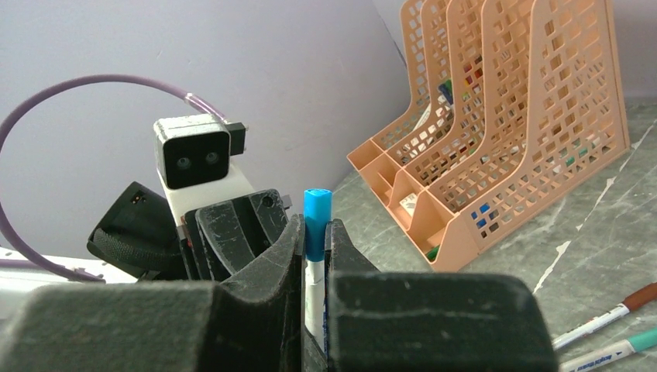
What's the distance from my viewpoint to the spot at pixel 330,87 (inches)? About 31.1in.
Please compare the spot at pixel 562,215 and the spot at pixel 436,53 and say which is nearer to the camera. Looks like the spot at pixel 562,215.
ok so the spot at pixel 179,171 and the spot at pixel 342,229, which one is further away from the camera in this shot The spot at pixel 179,171 is more distant.
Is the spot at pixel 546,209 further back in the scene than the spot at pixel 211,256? yes
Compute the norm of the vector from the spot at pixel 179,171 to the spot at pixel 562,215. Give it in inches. I'd say 18.6in.
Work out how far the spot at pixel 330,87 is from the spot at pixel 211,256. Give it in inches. About 25.7in.
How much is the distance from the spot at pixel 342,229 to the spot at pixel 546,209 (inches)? It's about 17.9in.
